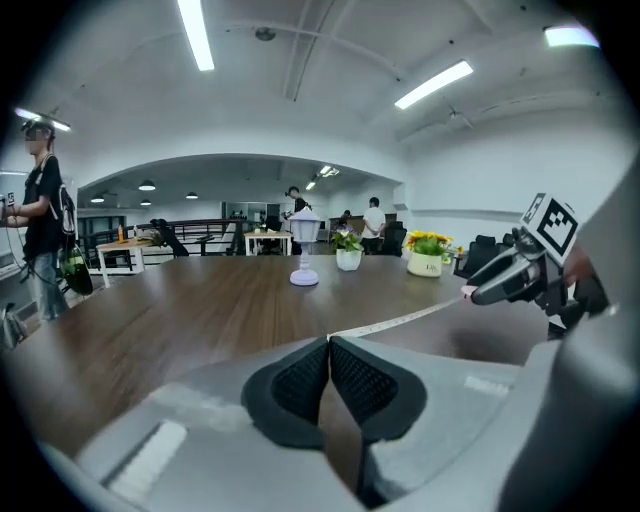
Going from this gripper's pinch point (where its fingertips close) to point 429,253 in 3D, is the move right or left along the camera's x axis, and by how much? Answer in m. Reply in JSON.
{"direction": "right", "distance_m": 0.379}

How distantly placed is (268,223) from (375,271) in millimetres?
3080

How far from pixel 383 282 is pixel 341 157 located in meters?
3.013

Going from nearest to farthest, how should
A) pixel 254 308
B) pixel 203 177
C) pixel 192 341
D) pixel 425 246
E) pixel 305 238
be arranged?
pixel 192 341, pixel 254 308, pixel 305 238, pixel 425 246, pixel 203 177

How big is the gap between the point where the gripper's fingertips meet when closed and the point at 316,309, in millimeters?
164

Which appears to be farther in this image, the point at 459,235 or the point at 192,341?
the point at 459,235

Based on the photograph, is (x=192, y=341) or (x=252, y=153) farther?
(x=252, y=153)

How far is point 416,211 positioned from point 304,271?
146.45 inches

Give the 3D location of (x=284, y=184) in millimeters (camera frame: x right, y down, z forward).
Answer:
(-1374, -2617, 4815)

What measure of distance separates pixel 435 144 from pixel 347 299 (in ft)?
12.947

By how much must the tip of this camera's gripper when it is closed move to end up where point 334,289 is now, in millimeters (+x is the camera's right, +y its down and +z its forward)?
(17, 20, 252)

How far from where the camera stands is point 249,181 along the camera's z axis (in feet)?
14.512

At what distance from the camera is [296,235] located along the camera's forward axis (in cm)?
35.0

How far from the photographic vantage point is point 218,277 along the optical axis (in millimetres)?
390

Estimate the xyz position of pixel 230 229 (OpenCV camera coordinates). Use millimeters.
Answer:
(-1845, -596, 2660)

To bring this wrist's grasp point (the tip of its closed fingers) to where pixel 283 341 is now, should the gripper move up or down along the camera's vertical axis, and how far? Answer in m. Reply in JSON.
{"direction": "down", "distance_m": 0.055}

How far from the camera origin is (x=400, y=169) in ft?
9.879

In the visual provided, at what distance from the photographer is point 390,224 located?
10.163 feet

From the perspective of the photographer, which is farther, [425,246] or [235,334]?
[425,246]

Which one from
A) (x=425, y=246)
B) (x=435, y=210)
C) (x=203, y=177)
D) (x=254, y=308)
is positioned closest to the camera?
(x=254, y=308)

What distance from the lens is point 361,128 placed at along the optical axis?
253.4 centimetres

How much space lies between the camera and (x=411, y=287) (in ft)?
1.273

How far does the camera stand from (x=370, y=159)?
9.076 feet

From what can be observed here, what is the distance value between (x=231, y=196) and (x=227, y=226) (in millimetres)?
2570

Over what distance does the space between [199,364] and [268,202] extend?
544.7 centimetres

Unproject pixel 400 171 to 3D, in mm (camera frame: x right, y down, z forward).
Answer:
(1797, -2081, 3024)

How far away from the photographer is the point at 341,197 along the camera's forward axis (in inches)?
213.14
